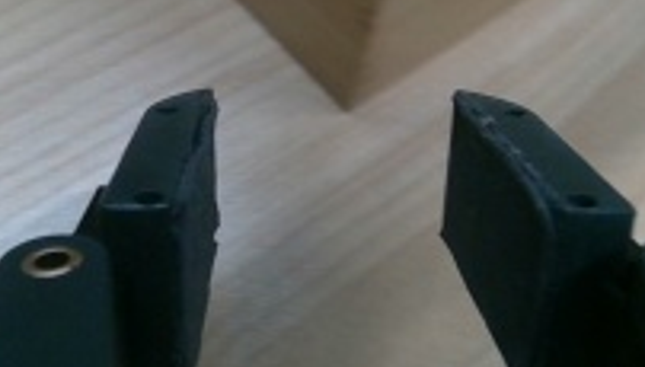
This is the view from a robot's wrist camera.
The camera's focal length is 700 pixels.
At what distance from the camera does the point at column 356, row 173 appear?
approximately 5.4 inches
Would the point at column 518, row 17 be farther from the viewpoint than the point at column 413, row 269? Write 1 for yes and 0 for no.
1
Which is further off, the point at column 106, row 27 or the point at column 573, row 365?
the point at column 106, row 27
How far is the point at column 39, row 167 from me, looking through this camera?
approximately 5.0 inches
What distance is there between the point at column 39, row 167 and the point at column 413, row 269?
approximately 2.8 inches
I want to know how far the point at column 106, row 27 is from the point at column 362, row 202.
approximately 2.6 inches
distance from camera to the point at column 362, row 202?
approximately 5.3 inches
